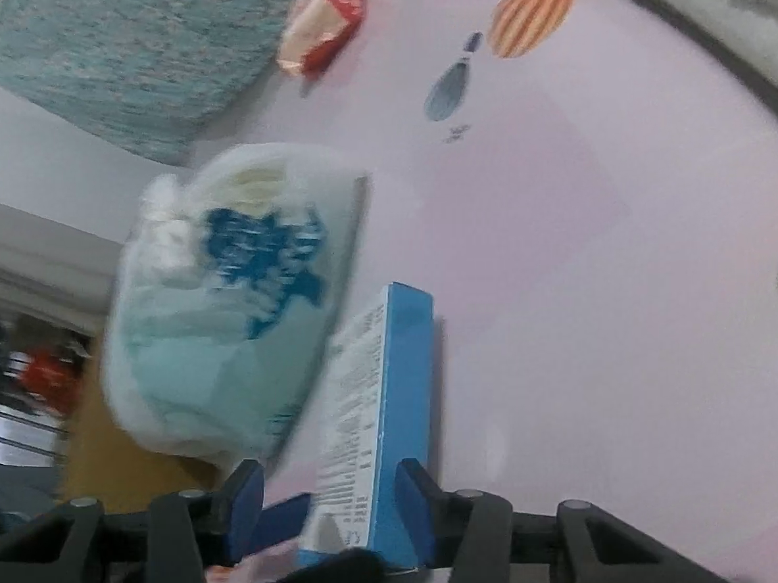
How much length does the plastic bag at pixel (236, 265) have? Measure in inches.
7
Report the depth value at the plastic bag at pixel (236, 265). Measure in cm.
24
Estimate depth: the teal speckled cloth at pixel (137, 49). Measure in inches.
58
